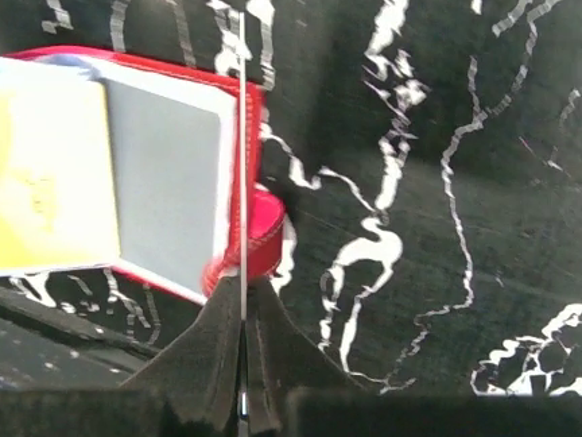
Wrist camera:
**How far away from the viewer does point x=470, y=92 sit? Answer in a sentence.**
Seen from the camera, point x=470, y=92 lies at a depth of 17.5 cm.

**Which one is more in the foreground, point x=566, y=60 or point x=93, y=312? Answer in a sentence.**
Of point x=566, y=60 and point x=93, y=312, the shallower in depth is point x=566, y=60.

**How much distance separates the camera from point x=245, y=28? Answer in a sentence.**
Point x=245, y=28 appears at a camera distance of 18.9 cm.

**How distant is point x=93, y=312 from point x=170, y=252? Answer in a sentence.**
The direct distance between point x=170, y=252 and point x=93, y=312 works out to 9.2 cm.

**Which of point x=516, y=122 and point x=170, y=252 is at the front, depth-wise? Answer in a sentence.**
From the camera's viewpoint, the closer of point x=516, y=122 and point x=170, y=252 is point x=516, y=122.

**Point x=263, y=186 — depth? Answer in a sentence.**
From the viewpoint of this photo, point x=263, y=186 is 21.9 cm away.

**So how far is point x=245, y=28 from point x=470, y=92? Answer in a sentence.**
Taking depth into account, point x=245, y=28 and point x=470, y=92 are 7.3 cm apart.

